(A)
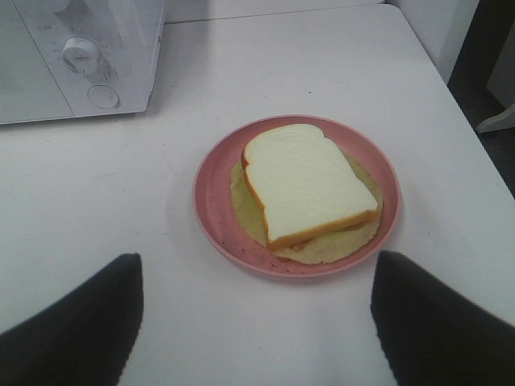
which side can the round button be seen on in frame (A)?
Left.
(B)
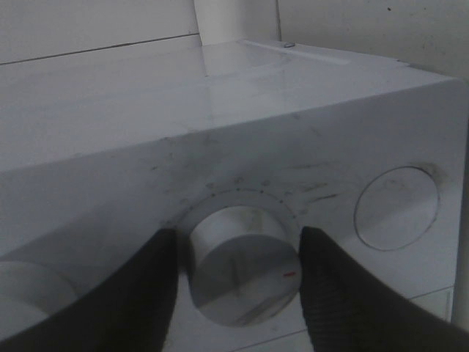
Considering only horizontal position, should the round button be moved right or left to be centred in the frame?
Left.
